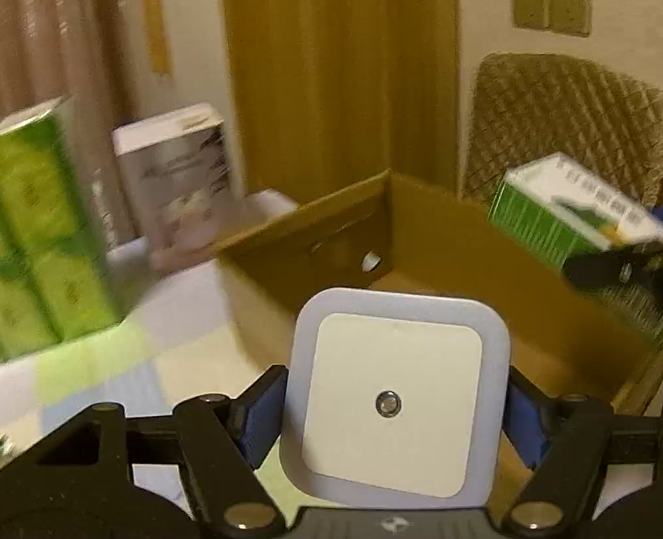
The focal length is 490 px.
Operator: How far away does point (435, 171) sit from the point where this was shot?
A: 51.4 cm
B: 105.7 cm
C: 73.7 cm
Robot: B
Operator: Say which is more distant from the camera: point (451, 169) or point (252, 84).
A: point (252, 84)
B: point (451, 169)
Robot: B
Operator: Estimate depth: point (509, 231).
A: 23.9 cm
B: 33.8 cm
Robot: A
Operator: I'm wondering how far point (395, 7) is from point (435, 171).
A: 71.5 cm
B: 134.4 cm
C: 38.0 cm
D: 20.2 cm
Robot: C
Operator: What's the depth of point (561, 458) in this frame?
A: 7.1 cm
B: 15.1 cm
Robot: A
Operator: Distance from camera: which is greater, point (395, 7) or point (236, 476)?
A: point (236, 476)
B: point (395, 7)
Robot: B
